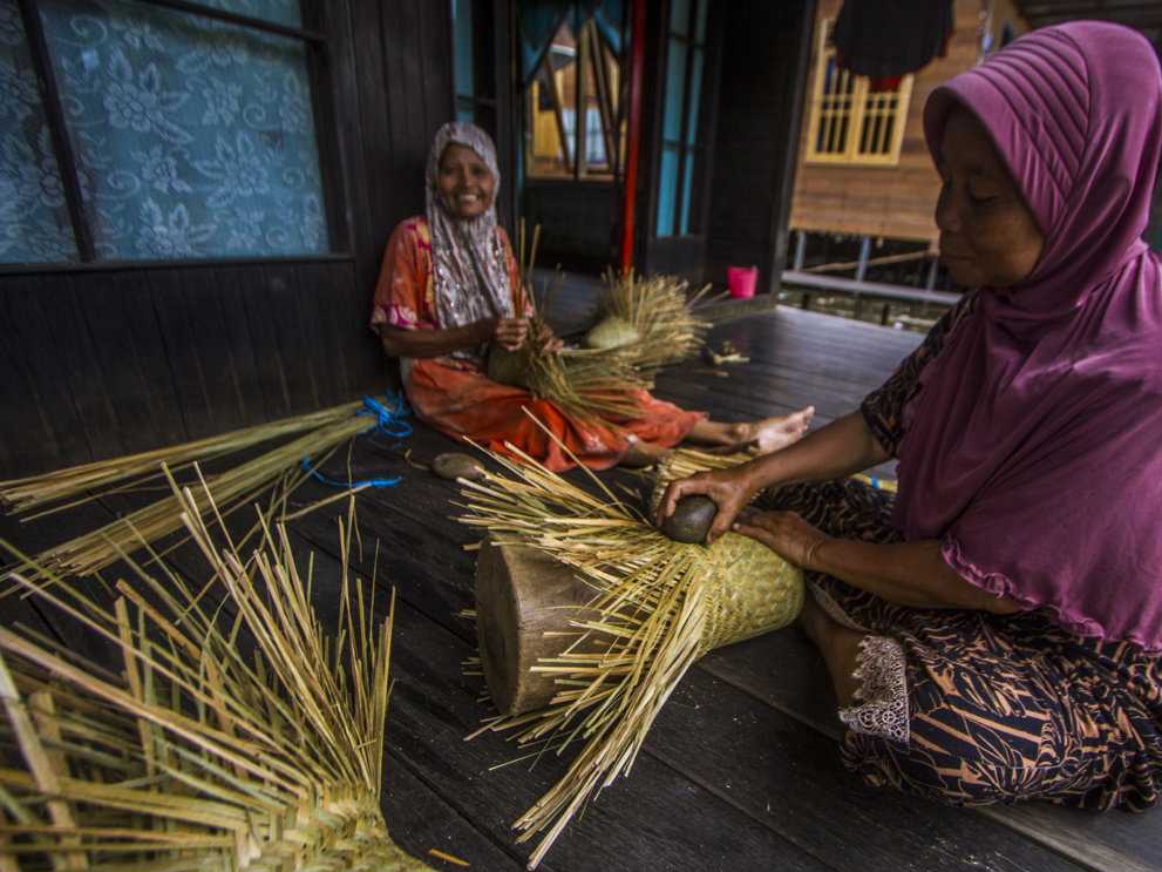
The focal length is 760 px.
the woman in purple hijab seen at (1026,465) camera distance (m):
0.804
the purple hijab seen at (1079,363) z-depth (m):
0.766
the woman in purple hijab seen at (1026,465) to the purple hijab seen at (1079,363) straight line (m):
0.117
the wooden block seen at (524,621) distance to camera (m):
0.832
